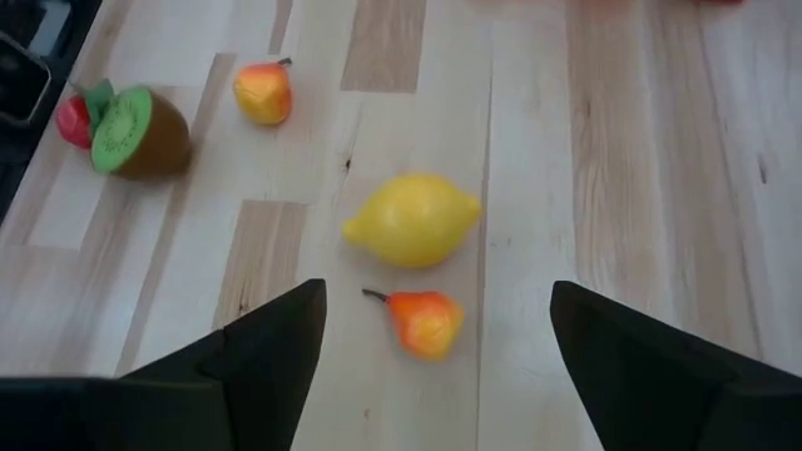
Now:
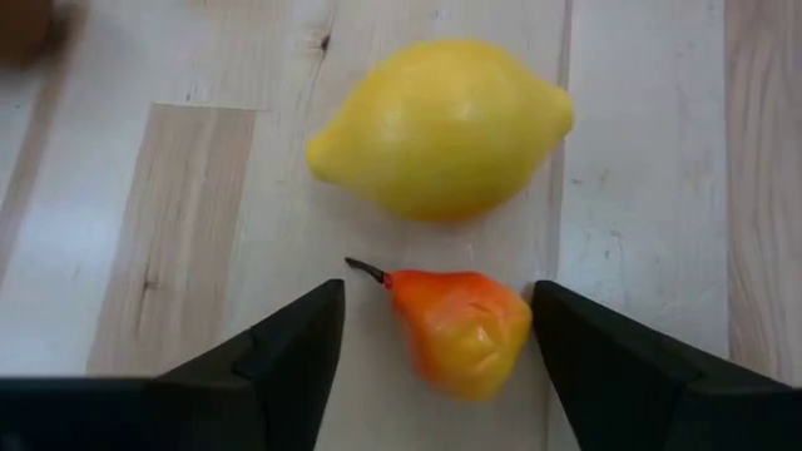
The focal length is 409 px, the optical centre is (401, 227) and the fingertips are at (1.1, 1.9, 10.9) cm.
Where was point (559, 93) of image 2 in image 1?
[472, 200]
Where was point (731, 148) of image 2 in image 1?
[577, 223]
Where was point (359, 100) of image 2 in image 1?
[372, 205]
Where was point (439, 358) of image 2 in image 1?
[413, 335]
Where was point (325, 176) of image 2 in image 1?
[352, 242]
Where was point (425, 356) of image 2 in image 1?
[406, 335]
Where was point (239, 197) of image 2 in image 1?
[298, 254]
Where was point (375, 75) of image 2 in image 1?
[382, 192]
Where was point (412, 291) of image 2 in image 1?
[401, 303]
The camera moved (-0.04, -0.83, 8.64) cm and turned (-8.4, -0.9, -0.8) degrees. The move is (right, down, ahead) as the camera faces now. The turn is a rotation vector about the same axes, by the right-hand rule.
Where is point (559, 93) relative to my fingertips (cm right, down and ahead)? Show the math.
Same point in image 1: (472, 200)
Lens distortion: small
Corrected for the turn = (472, 200) rotated by (8.4, 0.9, 0.8) degrees = (481, 140)
Shift in x = 481 − 559 = -78 px
Pixels from centre = 481 − 401 = 80 px
Depth = (focal length × move right − pixels from centre × move ahead) / shift = (409 × (-0.04) − 80 × 8.64) / (-78) = (-16.36 − 691.2) / (-78) = -707.56 / (-78) = 9.1 cm
Right of the camera = (x − centre x) × depth / focal length = (559 − 401) × 9.1 / 409 = 3.5 cm
Down from the camera = (y − centre y) × depth / focal length = (93 − 227) × 9.1 / 409 = -3.0 cm
Offset = (right, down, depth) − fingertips = (3.5, -3.0, 9.1) − (1.1, 1.9, 10.9) = (2.4, -4.9, -1.8) cm
Between the fingers? no
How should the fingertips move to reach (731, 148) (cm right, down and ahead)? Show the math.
Same point in image 1: (577, 223)
Lens distortion: small
Corrected for the turn = (577, 223) rotated by (8.4, 0.9, 0.8) degrees = (587, 165)
Shift in x = 587 − 731 = -144 px
Pixels from centre = 587 − 401 = 186 px
Depth = (focal length × move right − pixels from centre × move ahead) / shift = (409 × (-0.04) − 186 × 8.64) / (-144) = (-16.36 − 1607.04) / (-144) = -1623.4 / (-144) = 11.3 cm
Right of the camera = (x − centre x) × depth / focal length = (731 − 401) × 11.3 / 409 = 9.1 cm
Down from the camera = (y − centre y) × depth / focal length = (148 − 227) × 11.3 / 409 = -2.2 cm
Offset = (right, down, depth) − fingertips = (9.1, -2.2, 11.3) − (1.1, 1.9, 10.9) = (8.0, -4.1, 0.4) cm
Between the fingers? no
